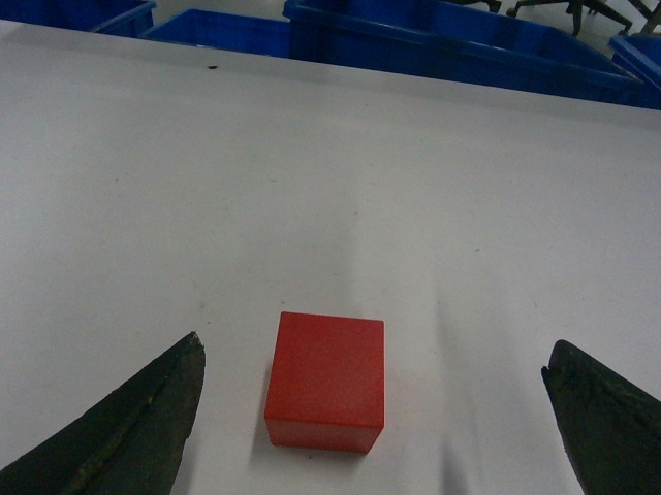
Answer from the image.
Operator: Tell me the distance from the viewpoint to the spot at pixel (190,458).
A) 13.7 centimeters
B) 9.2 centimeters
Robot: A
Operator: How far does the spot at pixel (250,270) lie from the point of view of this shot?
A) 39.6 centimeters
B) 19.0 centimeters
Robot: B
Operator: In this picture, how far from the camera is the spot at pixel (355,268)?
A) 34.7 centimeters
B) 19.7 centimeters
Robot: B
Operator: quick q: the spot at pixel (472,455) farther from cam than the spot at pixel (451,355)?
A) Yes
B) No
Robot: B
